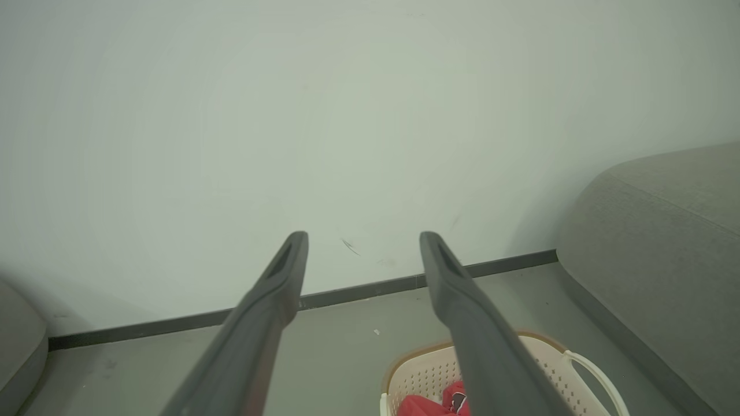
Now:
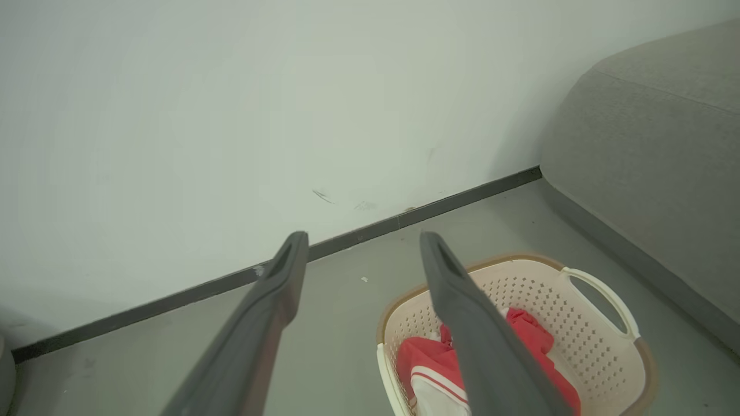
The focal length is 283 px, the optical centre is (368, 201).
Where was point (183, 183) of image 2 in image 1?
[237, 217]
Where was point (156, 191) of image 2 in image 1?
[214, 220]
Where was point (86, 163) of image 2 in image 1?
[165, 189]
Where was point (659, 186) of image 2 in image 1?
[662, 287]
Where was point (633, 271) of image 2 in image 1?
[642, 368]
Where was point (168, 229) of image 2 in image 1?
[213, 254]
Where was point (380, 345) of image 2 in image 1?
[384, 395]
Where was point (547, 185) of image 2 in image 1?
[562, 269]
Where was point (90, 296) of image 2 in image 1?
[129, 301]
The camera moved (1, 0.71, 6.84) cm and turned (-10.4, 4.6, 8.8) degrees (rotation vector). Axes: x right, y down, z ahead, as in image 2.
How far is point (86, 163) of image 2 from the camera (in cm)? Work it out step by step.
Same point in image 1: (165, 189)
Lens distortion: too large to triangulate
Depth by eye ≈ 42.2 cm
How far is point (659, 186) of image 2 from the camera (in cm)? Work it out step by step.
Same point in image 1: (662, 287)
Lens distortion: too large to triangulate
Depth by eye ≈ 35.7 cm
